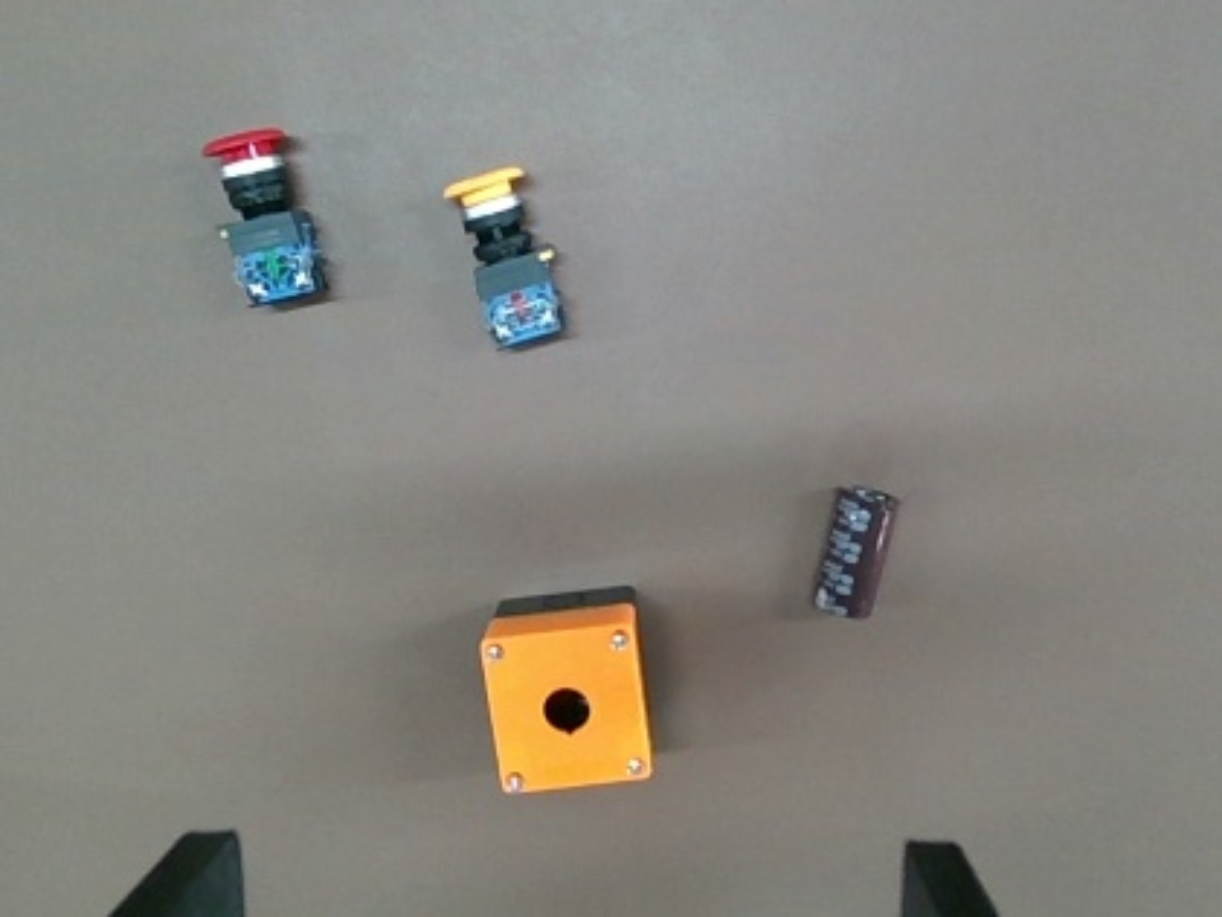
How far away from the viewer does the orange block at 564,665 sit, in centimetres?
52 centimetres

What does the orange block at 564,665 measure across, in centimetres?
7 centimetres

